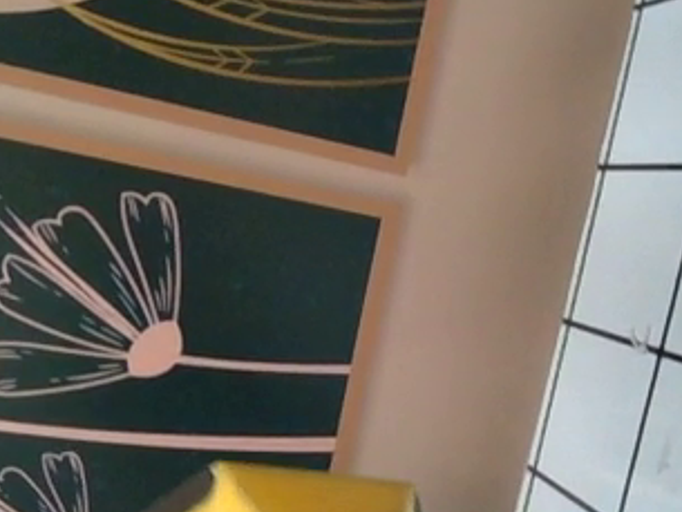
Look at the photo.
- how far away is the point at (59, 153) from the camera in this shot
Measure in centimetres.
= 56.2
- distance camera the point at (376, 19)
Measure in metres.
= 0.604
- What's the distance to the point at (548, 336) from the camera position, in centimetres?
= 58.5
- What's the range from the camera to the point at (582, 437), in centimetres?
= 52.1
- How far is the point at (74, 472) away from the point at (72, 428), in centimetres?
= 3.1
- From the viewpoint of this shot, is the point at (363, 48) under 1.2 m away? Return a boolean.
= True
